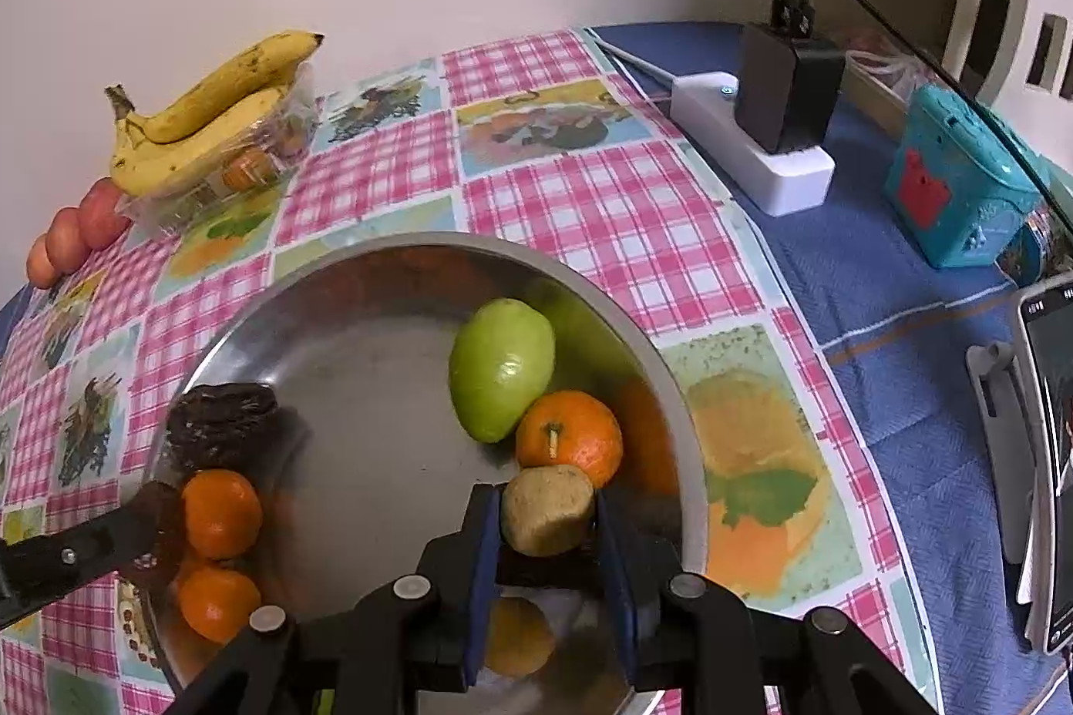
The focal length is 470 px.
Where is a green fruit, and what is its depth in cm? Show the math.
Location: (503, 350)
Opposite edges: (457, 416), (540, 313)
Size in pixels = sqrt((540 - 457)^2 + (416 - 313)^2) = 132 px
True size: about 4.8 cm
Distance from the camera = focal length * true size / size in pixels = 470 * 4.8 / 132 = 17.1 cm
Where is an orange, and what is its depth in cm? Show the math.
Location: (567, 426)
Opposite edges: (521, 420), (622, 449)
Size in pixels = sqrt((622 - 521)^2 + (449 - 420)^2) = 105 px
True size: about 3.5 cm
Distance from the camera = focal length * true size / size in pixels = 470 * 3.5 / 105 = 15.7 cm
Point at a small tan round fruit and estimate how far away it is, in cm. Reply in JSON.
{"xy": [520, 638], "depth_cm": 13.0}
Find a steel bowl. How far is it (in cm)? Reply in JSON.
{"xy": [375, 468], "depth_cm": 18.5}
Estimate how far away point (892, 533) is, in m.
0.140
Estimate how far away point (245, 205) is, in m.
0.297
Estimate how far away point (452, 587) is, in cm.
8.0
